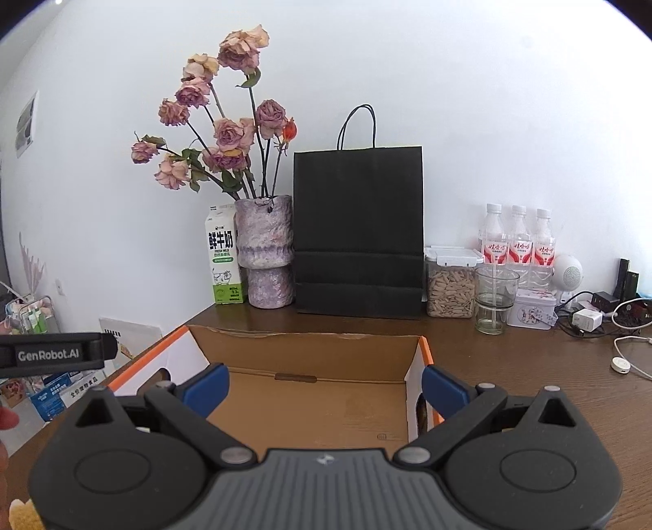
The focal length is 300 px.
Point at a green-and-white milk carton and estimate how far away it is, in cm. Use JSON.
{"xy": [223, 257], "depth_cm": 68.6}
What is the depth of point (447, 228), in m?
0.629
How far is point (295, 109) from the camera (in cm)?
62.3
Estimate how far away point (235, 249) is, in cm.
68.1
